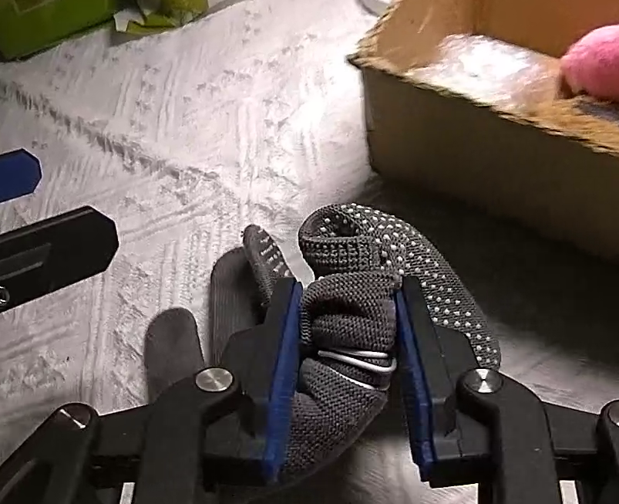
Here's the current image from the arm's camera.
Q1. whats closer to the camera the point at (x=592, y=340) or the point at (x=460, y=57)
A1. point at (x=592, y=340)

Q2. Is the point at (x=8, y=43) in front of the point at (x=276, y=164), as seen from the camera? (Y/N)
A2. N

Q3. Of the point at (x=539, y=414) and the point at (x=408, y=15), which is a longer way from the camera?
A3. point at (x=408, y=15)

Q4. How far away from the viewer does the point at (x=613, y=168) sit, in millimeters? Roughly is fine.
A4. 106

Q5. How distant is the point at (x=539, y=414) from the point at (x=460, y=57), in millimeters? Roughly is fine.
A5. 150

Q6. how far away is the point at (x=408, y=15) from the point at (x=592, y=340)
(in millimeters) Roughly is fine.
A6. 138

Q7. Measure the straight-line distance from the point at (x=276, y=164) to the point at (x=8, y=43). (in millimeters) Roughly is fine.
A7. 259

